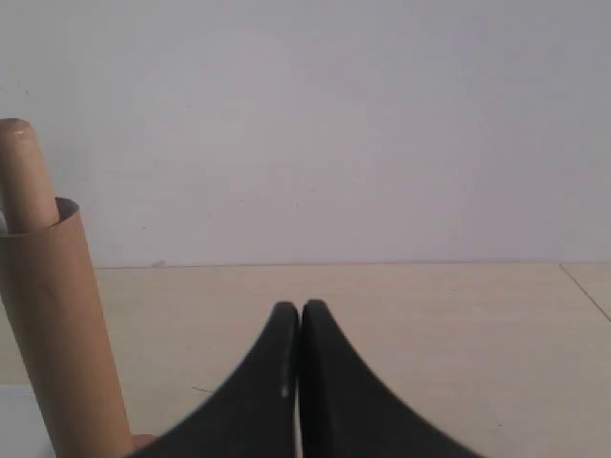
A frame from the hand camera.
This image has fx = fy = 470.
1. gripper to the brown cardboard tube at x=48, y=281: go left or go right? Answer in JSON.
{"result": "left"}
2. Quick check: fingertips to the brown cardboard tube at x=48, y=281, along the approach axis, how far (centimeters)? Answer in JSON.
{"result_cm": 12.7}
